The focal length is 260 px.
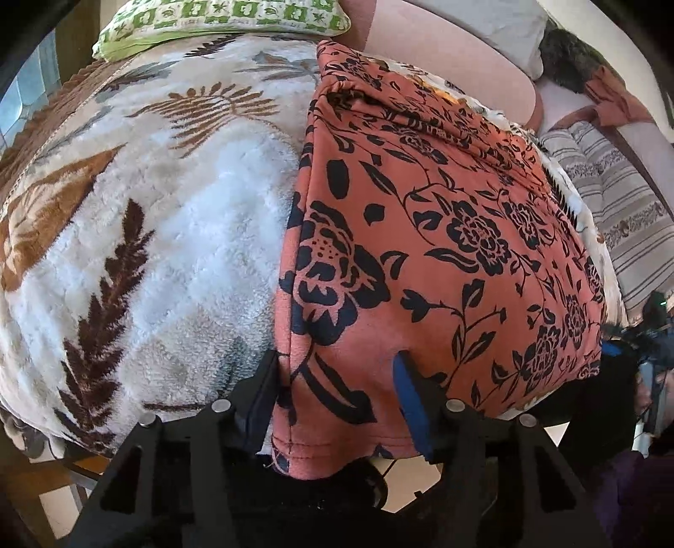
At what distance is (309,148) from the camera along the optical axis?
0.14 meters

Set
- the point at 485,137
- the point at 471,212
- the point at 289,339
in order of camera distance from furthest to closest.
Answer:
the point at 485,137, the point at 471,212, the point at 289,339

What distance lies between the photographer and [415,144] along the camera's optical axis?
21.9 centimetres

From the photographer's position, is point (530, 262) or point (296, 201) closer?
point (296, 201)

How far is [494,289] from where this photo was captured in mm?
172

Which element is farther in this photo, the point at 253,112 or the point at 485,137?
the point at 485,137

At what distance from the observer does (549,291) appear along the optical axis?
0.640 ft

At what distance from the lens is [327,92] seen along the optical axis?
19.3 cm

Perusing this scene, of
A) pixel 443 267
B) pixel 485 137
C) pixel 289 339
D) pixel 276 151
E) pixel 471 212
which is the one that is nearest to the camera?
pixel 289 339

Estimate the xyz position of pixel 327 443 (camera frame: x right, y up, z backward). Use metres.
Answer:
(-0.004, -0.070, -0.103)

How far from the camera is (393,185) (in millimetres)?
170

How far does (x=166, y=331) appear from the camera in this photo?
0.11 metres

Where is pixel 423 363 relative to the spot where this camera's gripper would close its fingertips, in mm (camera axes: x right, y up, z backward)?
(50, -7, -6)

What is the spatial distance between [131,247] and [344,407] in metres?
0.14

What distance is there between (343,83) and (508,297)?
0.827 feet

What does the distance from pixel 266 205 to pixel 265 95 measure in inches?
7.19

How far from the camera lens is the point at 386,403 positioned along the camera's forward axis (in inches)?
4.66

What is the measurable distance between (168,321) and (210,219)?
58mm

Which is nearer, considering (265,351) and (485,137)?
(265,351)

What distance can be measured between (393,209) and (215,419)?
0.15 metres

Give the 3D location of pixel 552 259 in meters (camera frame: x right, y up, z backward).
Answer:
(0.260, 0.036, -0.229)

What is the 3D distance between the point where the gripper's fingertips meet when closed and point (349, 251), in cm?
5.5

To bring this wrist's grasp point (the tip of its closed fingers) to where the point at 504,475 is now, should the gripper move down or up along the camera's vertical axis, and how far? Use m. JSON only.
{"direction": "down", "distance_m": 0.018}

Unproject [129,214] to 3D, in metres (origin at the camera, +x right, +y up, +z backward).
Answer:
(-0.127, 0.046, -0.116)

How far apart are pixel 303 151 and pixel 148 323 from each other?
131 mm

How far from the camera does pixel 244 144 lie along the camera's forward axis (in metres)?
0.13

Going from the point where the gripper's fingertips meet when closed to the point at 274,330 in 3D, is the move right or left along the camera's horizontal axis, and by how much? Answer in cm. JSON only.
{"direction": "left", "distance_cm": 2.8}
